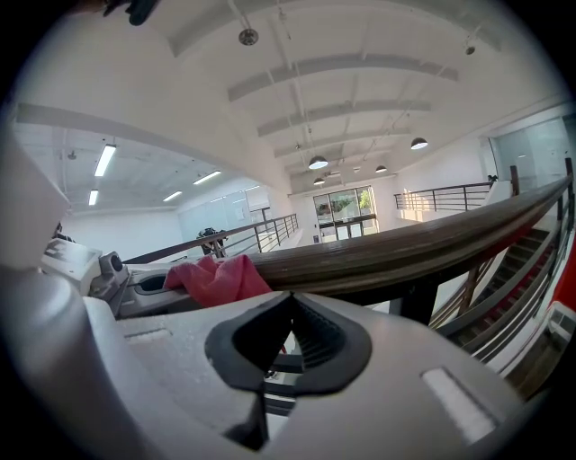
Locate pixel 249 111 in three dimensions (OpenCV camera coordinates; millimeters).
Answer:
(-1061, -2856, 2664)

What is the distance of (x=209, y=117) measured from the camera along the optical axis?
1587mm

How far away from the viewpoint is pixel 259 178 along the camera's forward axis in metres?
3.359

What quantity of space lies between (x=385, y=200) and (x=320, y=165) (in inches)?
224.35

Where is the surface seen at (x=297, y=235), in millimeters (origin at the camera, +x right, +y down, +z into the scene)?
(210, 376, 6197)

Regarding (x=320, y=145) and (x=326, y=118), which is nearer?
(x=326, y=118)

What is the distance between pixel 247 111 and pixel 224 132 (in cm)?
131.9

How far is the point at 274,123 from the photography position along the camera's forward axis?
3.333 m

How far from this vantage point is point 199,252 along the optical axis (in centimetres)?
588.0

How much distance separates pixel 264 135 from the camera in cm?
346.1

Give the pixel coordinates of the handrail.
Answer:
(405,252)

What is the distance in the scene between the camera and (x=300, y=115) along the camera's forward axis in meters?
3.155

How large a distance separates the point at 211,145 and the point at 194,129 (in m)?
0.335

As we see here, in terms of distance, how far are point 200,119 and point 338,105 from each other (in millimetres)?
3469

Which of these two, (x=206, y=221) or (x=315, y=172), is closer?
(x=206, y=221)

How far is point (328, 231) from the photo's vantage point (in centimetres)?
783.6

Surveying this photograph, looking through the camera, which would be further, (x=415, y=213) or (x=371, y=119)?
(x=415, y=213)

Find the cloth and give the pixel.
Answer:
[216, 278]

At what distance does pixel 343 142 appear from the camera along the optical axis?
438.7 centimetres
